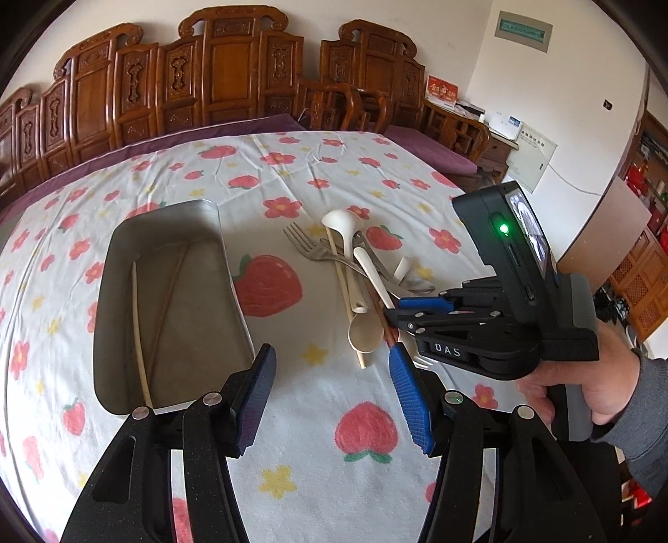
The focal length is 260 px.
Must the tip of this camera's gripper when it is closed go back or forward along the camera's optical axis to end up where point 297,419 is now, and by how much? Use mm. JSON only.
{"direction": "forward", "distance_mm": 42}

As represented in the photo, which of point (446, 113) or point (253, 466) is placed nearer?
point (253, 466)

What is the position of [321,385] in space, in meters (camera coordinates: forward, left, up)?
(0.195, 0.010, -0.081)

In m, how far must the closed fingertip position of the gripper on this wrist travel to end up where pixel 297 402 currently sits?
0.081

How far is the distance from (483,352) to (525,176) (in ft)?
6.112

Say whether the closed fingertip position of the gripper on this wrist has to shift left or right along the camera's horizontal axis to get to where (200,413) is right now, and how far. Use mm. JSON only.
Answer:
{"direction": "left", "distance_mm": 42}

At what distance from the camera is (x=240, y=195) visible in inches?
13.63

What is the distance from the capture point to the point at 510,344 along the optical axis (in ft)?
0.362

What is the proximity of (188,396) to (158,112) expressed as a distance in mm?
1236

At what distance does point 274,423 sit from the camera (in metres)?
0.168

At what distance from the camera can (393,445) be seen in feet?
0.553

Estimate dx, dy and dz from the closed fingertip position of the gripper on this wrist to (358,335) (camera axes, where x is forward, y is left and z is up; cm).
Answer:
(7.8, -2.1, -0.7)

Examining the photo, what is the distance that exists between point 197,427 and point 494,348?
0.452 ft

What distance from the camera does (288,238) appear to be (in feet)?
0.988

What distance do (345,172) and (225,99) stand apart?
0.926 meters

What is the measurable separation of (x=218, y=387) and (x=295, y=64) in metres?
1.359

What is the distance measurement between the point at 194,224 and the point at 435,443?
0.293 metres

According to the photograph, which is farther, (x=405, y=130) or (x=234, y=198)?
(x=405, y=130)

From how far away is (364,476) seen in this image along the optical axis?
0.492ft

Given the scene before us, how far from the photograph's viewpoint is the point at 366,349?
0.201 meters

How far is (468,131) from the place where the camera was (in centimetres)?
107.9

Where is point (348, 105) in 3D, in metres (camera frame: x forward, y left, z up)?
(0.670, -0.048, 0.564)

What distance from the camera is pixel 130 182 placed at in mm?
345

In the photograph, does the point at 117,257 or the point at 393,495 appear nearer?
the point at 393,495

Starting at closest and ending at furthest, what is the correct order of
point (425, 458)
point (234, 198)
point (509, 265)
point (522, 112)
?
point (509, 265), point (425, 458), point (234, 198), point (522, 112)

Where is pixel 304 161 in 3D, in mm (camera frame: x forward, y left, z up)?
(459, 57, 241)

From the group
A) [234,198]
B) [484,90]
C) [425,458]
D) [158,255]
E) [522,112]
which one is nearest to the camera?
[425,458]
